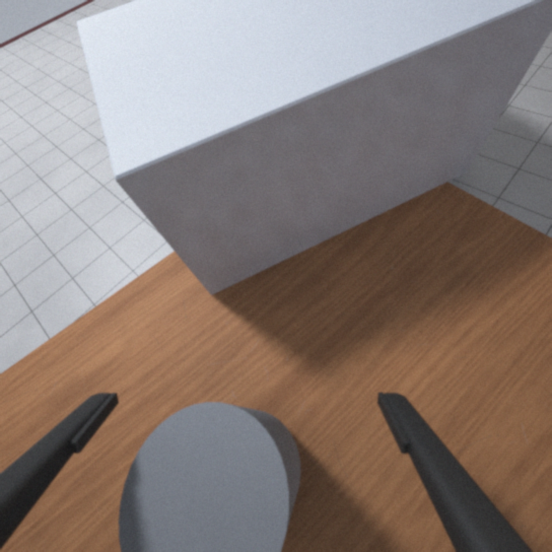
The depth of the point at 302,413 exceeds that of the cylinder at 211,483 by 5.7cm.
The distance between the lens and the box at 297,112 is 9.6cm.
The point at 352,310 and the cylinder at 211,483 sit about 10.4cm from each other.
The point at 365,89 is at a depth of 10.0cm.
The z-distance from the camera to the point at 352,310 is 15.1cm.
